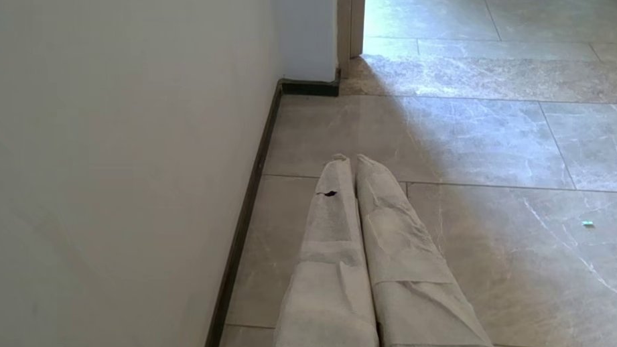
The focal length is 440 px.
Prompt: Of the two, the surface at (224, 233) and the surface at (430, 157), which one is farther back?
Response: surface at (430, 157)

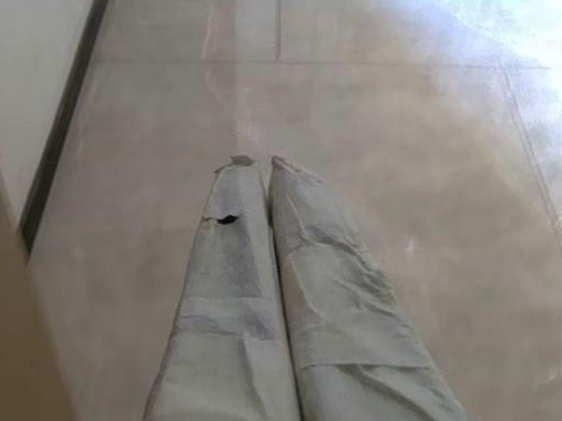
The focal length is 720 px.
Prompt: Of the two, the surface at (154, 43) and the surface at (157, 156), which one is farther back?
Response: surface at (154, 43)

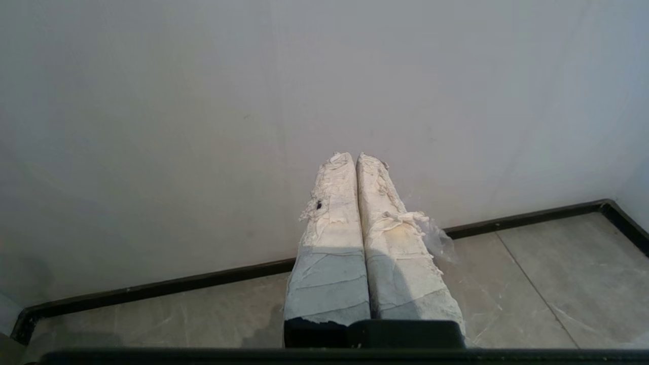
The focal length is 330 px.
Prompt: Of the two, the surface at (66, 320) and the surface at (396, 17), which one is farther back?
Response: surface at (66, 320)

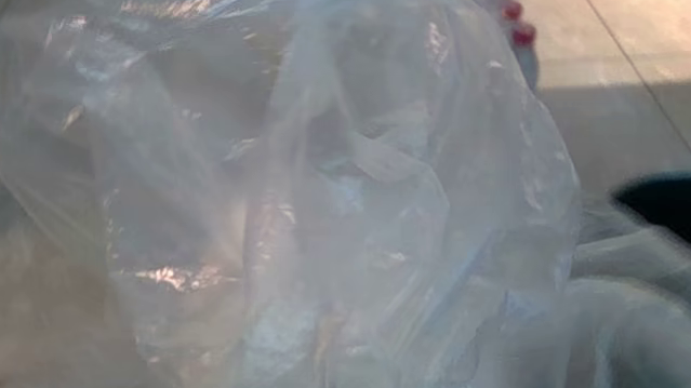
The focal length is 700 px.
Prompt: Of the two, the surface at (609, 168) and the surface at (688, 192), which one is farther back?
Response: surface at (609, 168)

